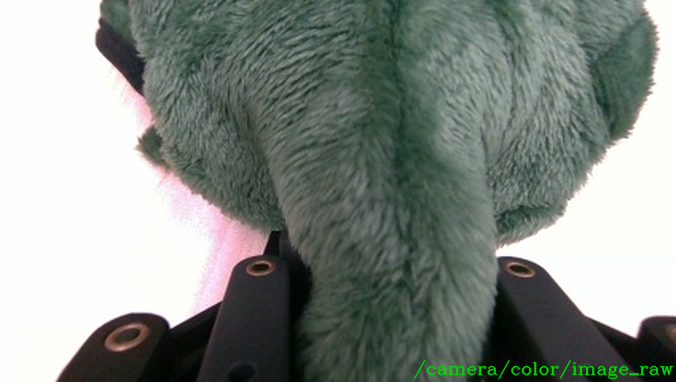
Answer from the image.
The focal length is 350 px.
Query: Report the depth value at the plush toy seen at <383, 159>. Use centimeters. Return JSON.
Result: {"value_cm": 6.8}
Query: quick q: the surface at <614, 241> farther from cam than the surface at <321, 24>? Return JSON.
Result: {"value": true}
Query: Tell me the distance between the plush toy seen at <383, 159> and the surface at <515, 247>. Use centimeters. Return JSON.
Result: {"value_cm": 6.7}
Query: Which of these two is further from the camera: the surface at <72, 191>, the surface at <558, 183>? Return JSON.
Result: {"value": "surface at <72, 191>"}
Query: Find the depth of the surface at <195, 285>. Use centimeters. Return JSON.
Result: {"value_cm": 11.8}
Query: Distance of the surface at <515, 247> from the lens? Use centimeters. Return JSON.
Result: {"value_cm": 10.9}
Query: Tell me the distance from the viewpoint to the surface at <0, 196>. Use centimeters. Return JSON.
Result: {"value_cm": 12.2}
